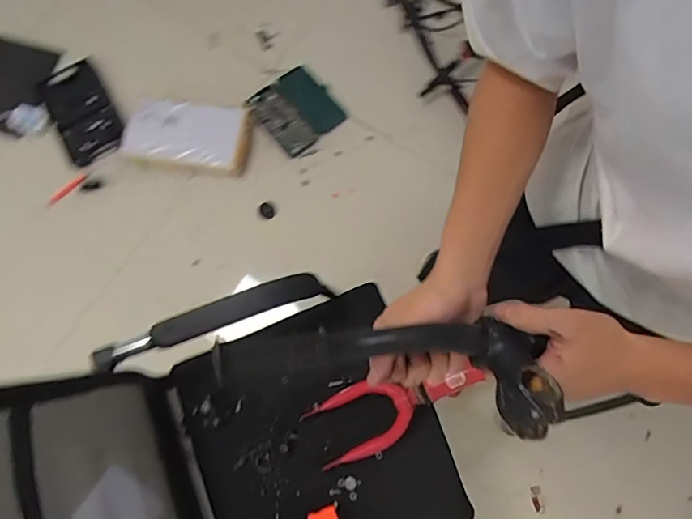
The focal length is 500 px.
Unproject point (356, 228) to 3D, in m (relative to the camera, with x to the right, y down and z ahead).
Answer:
(0.032, -0.097, 1.576)

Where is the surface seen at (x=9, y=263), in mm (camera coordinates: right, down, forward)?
(-975, 12, 1446)

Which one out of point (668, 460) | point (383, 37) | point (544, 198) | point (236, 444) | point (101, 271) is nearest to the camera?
point (544, 198)

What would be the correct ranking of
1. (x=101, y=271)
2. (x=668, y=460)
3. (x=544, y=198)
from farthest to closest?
1. (x=101, y=271)
2. (x=668, y=460)
3. (x=544, y=198)

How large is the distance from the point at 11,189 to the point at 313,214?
2.946 feet

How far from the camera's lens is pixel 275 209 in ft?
5.01

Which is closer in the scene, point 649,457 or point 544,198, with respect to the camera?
point 544,198

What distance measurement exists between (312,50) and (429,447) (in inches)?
51.86

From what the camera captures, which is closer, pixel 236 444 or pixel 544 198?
pixel 544 198

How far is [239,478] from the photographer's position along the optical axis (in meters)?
0.91

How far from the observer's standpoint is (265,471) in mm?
916

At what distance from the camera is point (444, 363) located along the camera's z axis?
0.43 metres

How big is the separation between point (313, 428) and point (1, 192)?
1219 mm

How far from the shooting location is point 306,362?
972 mm

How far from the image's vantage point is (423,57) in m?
1.60

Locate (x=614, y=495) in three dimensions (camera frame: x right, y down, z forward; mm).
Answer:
(693, 609, 1294)

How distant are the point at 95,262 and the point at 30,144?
43.2 centimetres

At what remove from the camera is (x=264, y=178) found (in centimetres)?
152.4

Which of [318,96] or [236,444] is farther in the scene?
[318,96]

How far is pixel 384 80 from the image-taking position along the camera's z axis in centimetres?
160.7

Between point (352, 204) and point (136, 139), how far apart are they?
670 millimetres

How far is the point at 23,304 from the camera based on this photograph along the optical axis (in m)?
1.43

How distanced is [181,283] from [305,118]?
25.06 inches
